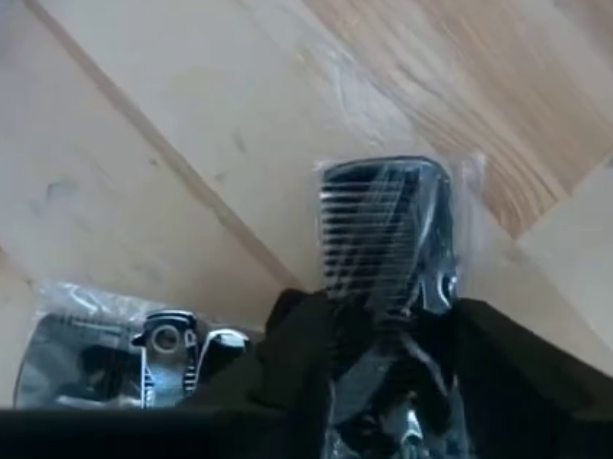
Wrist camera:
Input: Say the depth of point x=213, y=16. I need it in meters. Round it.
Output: Roughly 0.09m
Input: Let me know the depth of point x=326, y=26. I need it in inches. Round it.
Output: Roughly 3in
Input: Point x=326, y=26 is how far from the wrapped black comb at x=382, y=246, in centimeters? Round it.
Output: Roughly 4cm
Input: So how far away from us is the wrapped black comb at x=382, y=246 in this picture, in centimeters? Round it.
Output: Roughly 9cm
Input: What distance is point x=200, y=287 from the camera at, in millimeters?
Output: Roughly 92mm
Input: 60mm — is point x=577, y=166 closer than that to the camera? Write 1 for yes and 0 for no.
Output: 0
